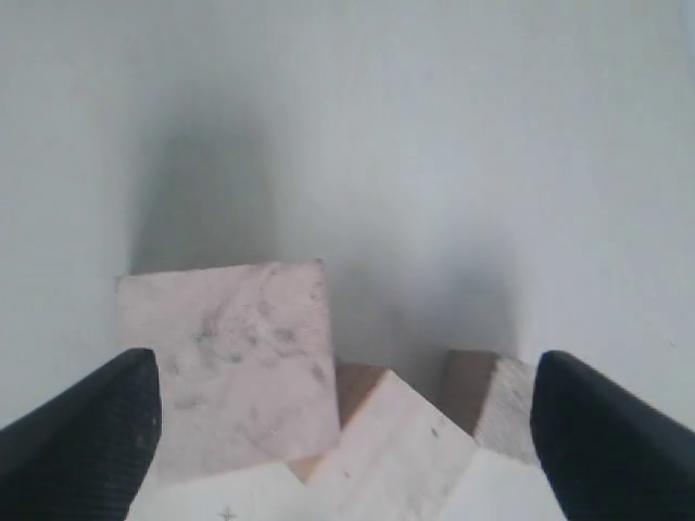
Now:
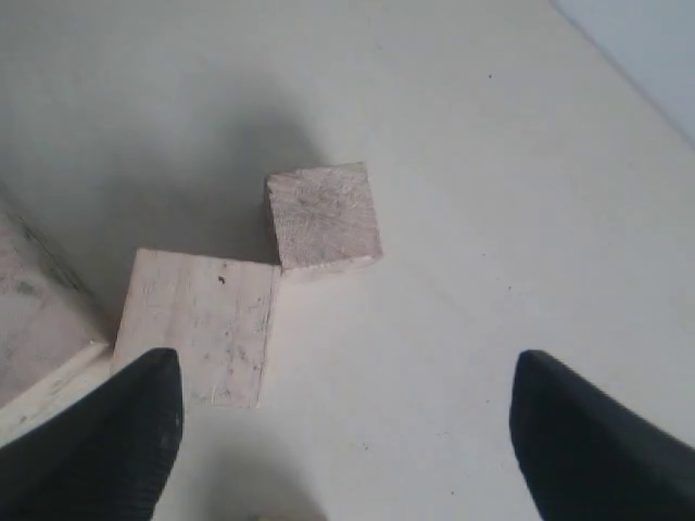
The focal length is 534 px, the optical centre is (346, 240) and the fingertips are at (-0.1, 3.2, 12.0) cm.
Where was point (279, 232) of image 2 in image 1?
[485, 410]
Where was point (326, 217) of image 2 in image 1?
[525, 415]
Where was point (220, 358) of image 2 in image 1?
[400, 501]
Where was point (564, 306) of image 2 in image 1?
out of view
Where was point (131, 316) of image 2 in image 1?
[357, 424]
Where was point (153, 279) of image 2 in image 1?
[386, 401]
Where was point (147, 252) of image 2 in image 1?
[393, 375]
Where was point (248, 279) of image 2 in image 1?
[452, 443]
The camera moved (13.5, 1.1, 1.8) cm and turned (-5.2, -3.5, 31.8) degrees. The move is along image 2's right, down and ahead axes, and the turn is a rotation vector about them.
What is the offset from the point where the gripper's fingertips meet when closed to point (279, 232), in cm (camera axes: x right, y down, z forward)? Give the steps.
Match in image 1: (485, 410)
Lens distortion: small
With the camera's turn undone = (485, 410) rotated by (5.2, 3.5, -31.8) degrees = (573, 256)
Parallax in x = 573 − 279 = 294 px
Pixels from centre = 573 − 346 = 227 px
Depth = (focal length × move right − pixels from centre × move ahead) ÷ parallax = (534 × 13.5 − 227 × 1.8) ÷ 294 = (7209 − 408.6) ÷ 294 = 6800.4 ÷ 294 = 23.1 cm
Right of the camera = (x − centre x) × depth ÷ focal length = (279 − 346) × 23.1 ÷ 534 = -2.9 cm
Down from the camera = (y − centre y) × depth ÷ focal length = (232 − 240) × 23.1 ÷ 534 = -0.3 cm
From the fingertips = (right, down, depth) − fingertips = (-2.9, -0.3, 23.1) − (-0.1, 3.2, 12.0) = (-2.8, -3.5, 11.1) cm
Between the fingers? no
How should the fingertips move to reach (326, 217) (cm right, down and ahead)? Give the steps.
Match in image 1: (525, 415)
Lens distortion: small
With the camera's turn undone = (525, 415) rotated by (5.2, 3.5, -31.8) degrees = (611, 240)
Parallax in x = 611 − 326 = 285 px
Pixels from centre = 611 − 346 = 265 px
Depth = (focal length × move right − pixels from centre × move ahead) ÷ parallax = (534 × 13.5 − 265 × 1.8) ÷ 285 = (7209 − 477) ÷ 285 = 6732 ÷ 285 = 23.6 cm
Right of the camera = (x − centre x) × depth ÷ focal length = (326 − 346) × 23.6 ÷ 534 = -0.9 cm
Down from the camera = (y − centre y) × depth ÷ focal length = (217 − 240) × 23.6 ÷ 534 = -1.0 cm
From the fingertips = (right, down, depth) − fingertips = (-0.9, -1.0, 23.6) − (-0.1, 3.2, 12.0) = (-0.8, -4.2, 11.6) cm
Between the fingers? no
